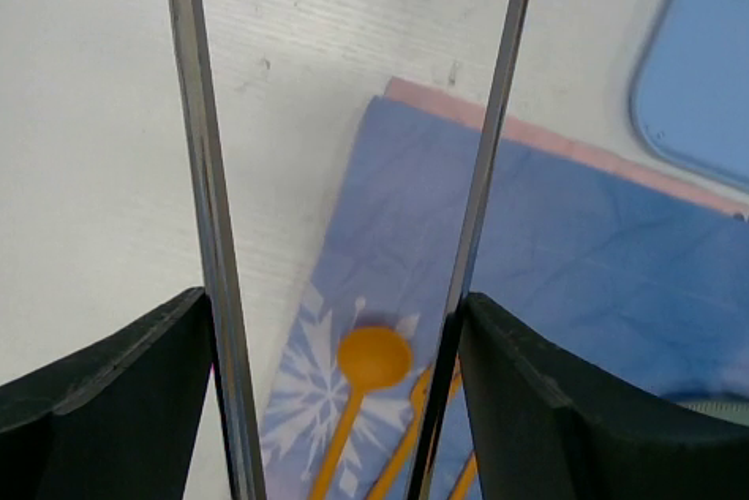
Which direction and how far sideways to align the fingertips with the spoon located at (375, 355)? Answer in a sentence.
My estimate is 1.3 cm to the right.

Which direction and how far sideways to align the fingertips with the blue tray located at (748, 102)? Answer in a sentence.
My estimate is 21.2 cm to the right.

How far must the jaws travel forward to reach the level of the spoon located at (375, 355)? Tell me briefly.
8.2 cm from the fingertips.

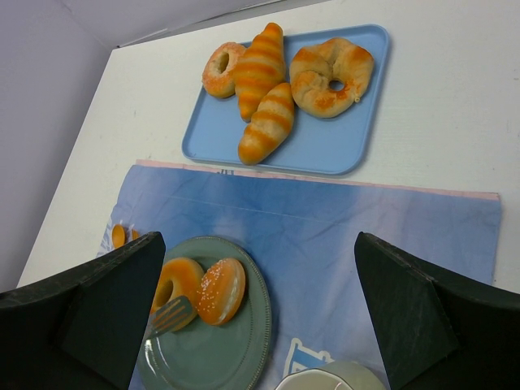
Which direction and how far sideways to align the fingertips with the green plate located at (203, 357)? Answer in a sentence.
My estimate is 6.7 cm to the left.

How far must the jaws travel forward to reach the level of the green plate? Tell me briefly.
2.4 cm from the fingertips.

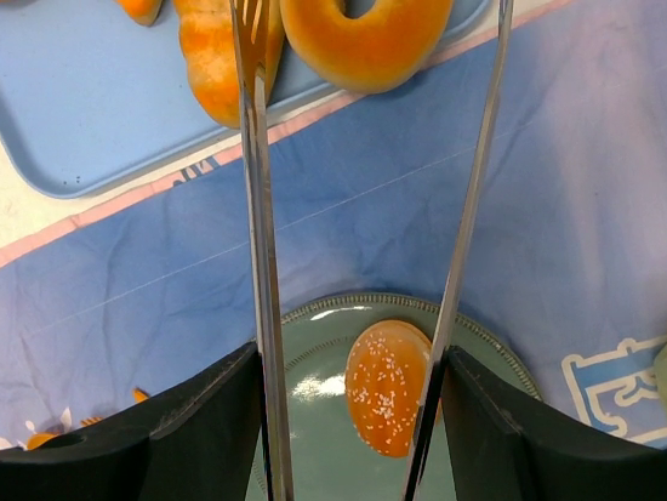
Which direction and how far sideways to align the fingertips with the blue tray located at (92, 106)? Answer in a sentence.
My estimate is 16.6 cm to the left.

How far must the jaws travel forward to reach the level of the sesame bun located at (389, 357)? Tell me briefly.
5.4 cm from the fingertips.

